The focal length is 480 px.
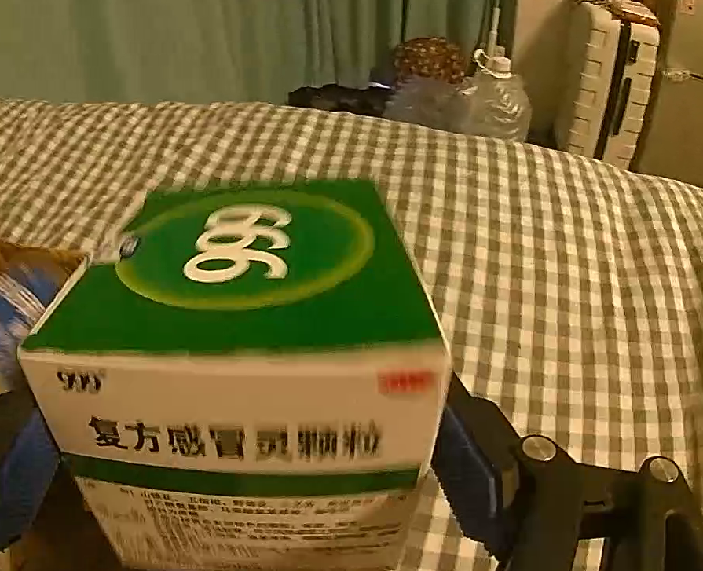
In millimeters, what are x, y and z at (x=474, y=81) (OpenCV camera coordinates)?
(398, -597, 1352)

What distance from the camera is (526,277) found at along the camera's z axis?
0.336 meters

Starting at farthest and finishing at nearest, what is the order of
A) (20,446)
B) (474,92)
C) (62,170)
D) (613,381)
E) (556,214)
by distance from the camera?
(474,92), (62,170), (556,214), (613,381), (20,446)

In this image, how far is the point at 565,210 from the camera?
1.226ft

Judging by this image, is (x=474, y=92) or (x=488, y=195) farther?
(x=474, y=92)

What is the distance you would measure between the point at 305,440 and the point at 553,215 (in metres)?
0.344

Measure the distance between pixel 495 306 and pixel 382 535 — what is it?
0.246 m

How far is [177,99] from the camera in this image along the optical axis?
3.787ft

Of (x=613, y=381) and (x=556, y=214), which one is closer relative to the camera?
(x=613, y=381)

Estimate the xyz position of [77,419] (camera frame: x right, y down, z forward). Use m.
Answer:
(-0.050, 0.027, 0.078)

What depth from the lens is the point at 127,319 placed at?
0.270 feet

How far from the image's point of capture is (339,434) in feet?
0.271

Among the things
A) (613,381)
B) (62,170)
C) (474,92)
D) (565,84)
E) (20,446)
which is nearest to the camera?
(20,446)

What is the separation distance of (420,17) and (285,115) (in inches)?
69.90

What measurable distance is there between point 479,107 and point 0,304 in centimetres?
139.1

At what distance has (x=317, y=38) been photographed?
6.270 ft

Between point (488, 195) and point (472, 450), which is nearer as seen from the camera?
point (472, 450)

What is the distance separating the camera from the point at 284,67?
5.925ft

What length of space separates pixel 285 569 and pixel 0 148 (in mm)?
571

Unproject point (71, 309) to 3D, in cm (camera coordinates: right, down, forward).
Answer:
(-5.4, 0.6, 8.4)

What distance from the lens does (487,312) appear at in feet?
1.051

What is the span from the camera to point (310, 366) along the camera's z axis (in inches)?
3.00

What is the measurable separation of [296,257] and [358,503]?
0.054 meters
